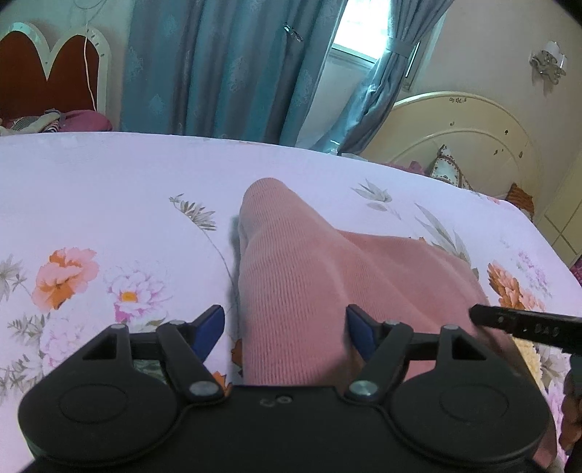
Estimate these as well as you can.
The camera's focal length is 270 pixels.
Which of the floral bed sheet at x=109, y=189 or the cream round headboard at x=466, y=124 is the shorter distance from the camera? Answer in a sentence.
Comparing the floral bed sheet at x=109, y=189 and the cream round headboard at x=466, y=124, the smaller distance from the camera belongs to the floral bed sheet.
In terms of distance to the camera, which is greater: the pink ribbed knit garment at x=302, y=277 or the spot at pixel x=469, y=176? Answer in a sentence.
As for the pink ribbed knit garment at x=302, y=277 and the spot at pixel x=469, y=176, the farther away is the spot at pixel x=469, y=176.
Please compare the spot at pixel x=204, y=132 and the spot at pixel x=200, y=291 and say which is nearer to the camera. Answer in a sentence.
Out of the spot at pixel x=204, y=132 and the spot at pixel x=200, y=291, closest to the camera is the spot at pixel x=200, y=291.
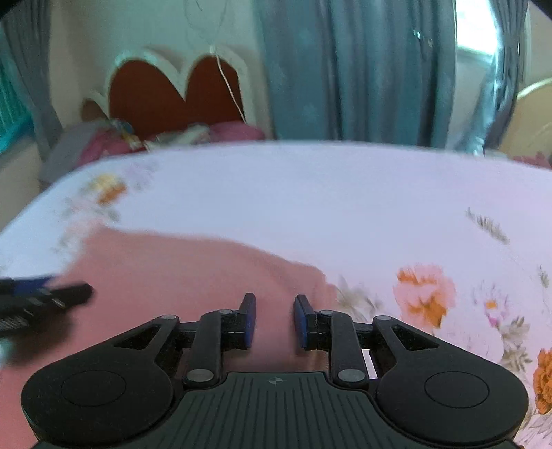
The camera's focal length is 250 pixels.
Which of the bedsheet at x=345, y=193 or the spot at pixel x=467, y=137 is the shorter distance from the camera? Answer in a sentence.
Comparing the bedsheet at x=345, y=193 and the spot at pixel x=467, y=137, the smaller distance from the camera belongs to the bedsheet at x=345, y=193.
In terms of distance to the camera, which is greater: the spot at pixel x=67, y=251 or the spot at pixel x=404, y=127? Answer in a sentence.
As for the spot at pixel x=67, y=251 and the spot at pixel x=404, y=127, the farther away is the spot at pixel x=404, y=127.
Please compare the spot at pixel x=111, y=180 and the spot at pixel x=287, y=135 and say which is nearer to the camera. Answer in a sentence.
Out of the spot at pixel x=111, y=180 and the spot at pixel x=287, y=135, closest to the camera is the spot at pixel x=111, y=180.
